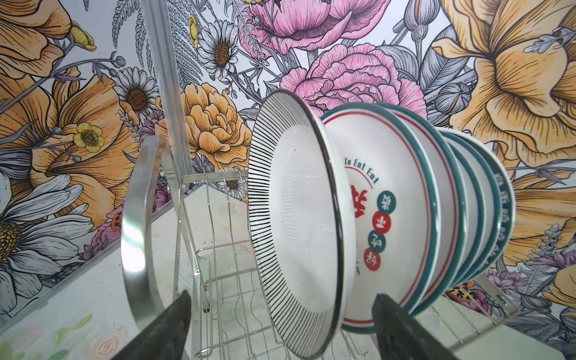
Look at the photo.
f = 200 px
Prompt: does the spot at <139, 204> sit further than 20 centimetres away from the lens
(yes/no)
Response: no

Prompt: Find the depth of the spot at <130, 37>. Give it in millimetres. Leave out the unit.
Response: 474

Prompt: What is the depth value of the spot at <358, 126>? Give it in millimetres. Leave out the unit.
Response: 181

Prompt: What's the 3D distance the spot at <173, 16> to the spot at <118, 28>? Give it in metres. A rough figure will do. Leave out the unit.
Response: 0.13

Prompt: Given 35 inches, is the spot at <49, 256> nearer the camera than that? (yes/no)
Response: yes

